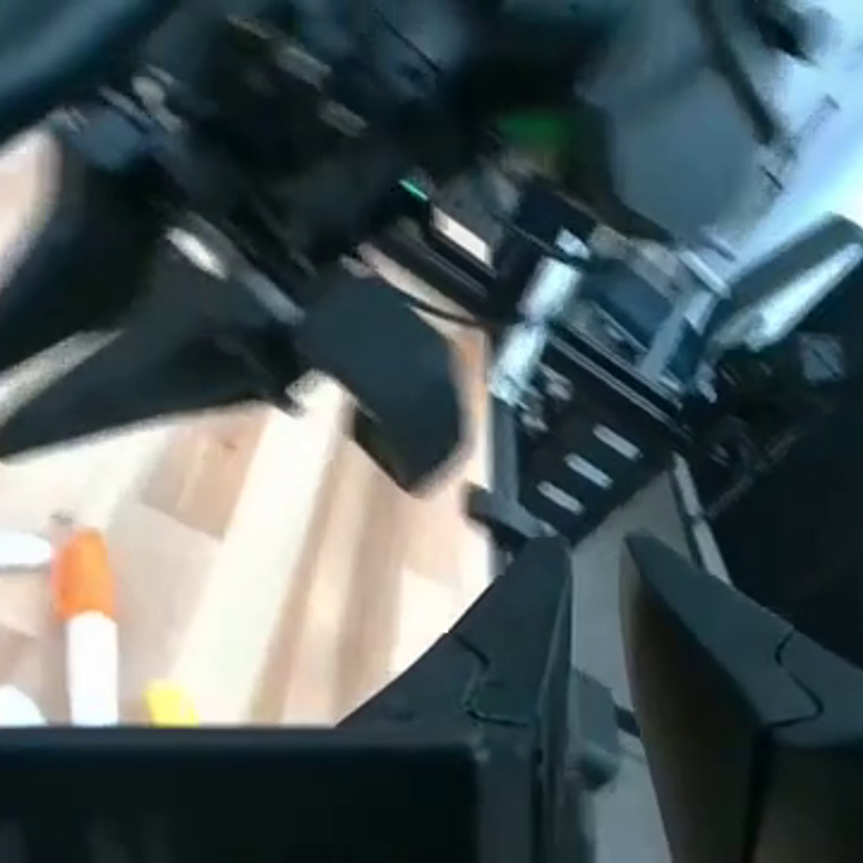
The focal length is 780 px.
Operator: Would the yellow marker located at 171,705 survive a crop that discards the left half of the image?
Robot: no
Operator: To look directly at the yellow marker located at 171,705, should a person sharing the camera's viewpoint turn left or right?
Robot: left
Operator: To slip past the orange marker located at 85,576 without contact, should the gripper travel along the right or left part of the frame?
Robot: right
